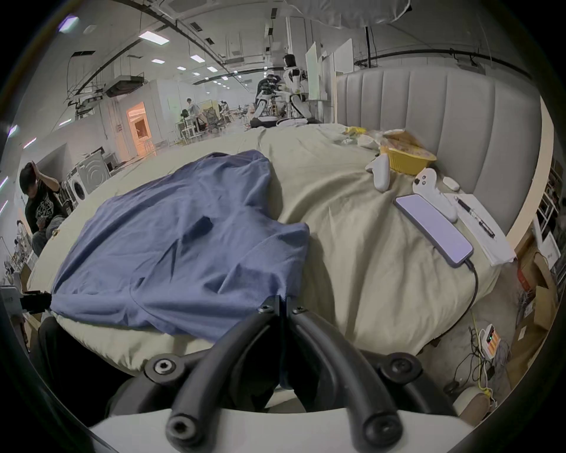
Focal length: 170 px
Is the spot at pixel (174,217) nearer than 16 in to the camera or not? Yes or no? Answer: Yes.
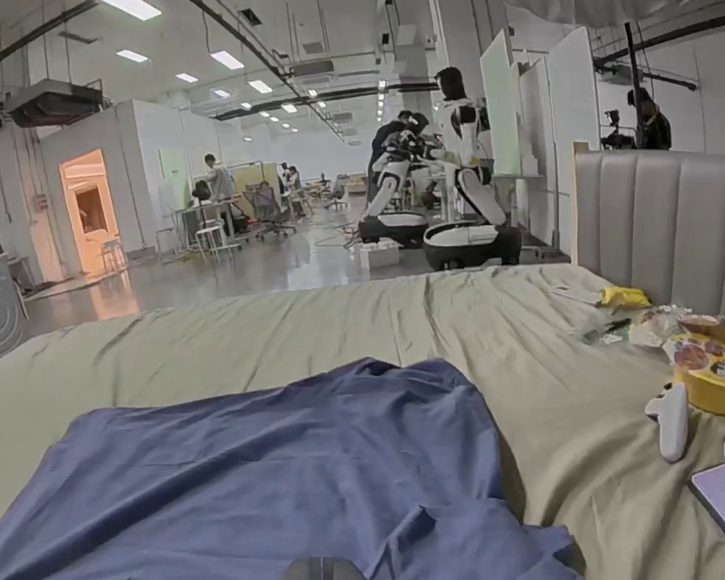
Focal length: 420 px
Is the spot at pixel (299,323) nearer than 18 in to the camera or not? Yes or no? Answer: No.
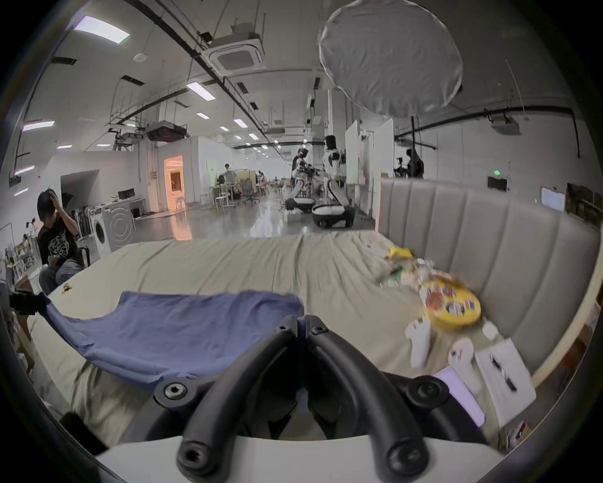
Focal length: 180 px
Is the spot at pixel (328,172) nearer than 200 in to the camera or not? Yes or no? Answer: Yes.
